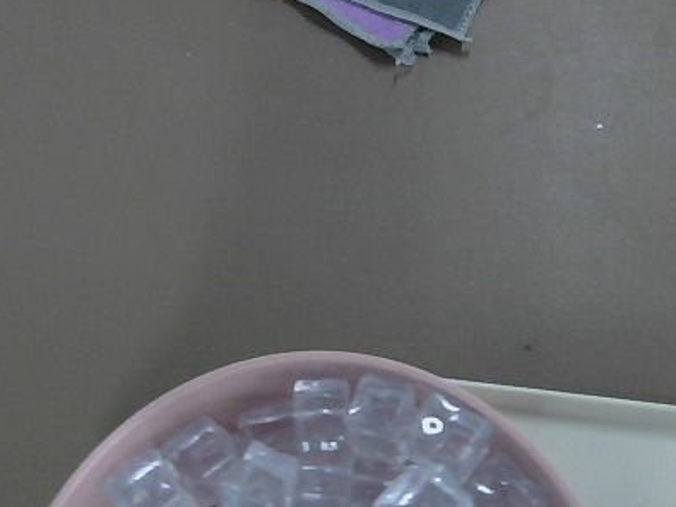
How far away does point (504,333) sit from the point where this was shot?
36.8 centimeters
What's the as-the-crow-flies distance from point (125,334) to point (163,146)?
10.3 centimeters
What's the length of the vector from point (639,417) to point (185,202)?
24.4 centimeters
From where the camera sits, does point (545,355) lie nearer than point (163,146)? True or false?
True
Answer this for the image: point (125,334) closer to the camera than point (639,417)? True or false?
False
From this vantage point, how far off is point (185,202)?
41.4 centimeters
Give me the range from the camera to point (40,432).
38.3 centimeters
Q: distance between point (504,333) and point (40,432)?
22.4 centimeters
